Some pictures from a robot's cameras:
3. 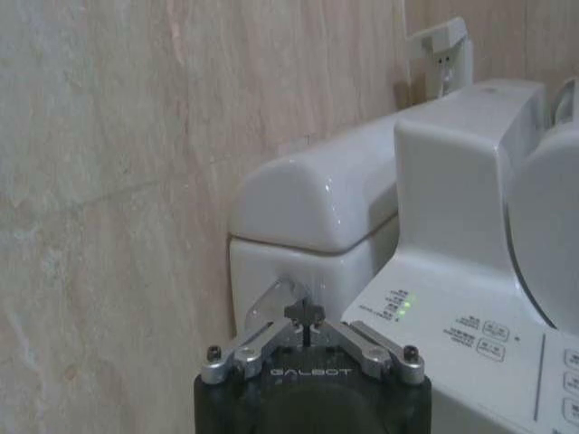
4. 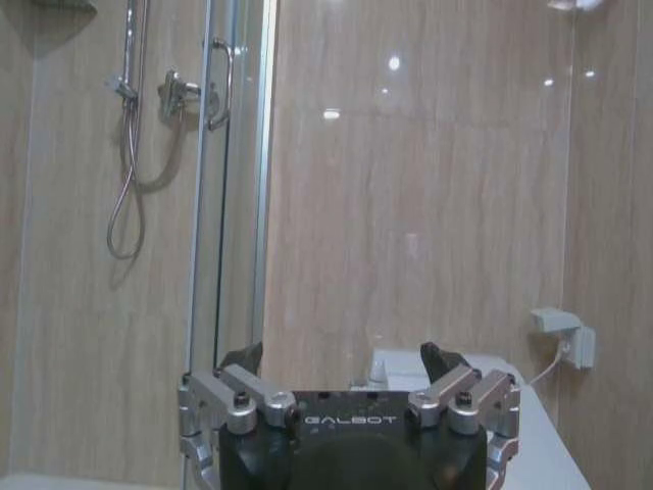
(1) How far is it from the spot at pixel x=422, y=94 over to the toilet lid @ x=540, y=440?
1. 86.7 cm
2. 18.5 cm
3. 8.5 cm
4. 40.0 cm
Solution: 1. 86.7 cm
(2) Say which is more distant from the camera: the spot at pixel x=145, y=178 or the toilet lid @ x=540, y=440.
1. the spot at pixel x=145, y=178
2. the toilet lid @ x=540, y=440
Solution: 1. the spot at pixel x=145, y=178
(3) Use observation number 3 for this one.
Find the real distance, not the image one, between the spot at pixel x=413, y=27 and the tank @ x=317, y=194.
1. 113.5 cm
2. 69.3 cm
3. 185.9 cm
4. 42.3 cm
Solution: 2. 69.3 cm
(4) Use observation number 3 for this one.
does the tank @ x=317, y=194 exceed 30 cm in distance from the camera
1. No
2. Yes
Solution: 1. No
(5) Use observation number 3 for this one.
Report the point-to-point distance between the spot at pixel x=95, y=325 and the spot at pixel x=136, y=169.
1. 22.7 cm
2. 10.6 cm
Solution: 2. 10.6 cm
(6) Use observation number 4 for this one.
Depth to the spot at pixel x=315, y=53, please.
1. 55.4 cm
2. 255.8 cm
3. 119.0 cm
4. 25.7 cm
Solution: 3. 119.0 cm
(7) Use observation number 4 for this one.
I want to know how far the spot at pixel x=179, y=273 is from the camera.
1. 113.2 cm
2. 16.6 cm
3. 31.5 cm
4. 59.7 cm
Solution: 1. 113.2 cm
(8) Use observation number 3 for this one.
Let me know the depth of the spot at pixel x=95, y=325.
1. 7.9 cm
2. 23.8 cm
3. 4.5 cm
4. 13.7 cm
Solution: 2. 23.8 cm
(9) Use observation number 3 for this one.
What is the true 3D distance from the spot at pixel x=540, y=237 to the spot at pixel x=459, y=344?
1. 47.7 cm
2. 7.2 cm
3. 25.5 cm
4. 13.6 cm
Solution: 2. 7.2 cm
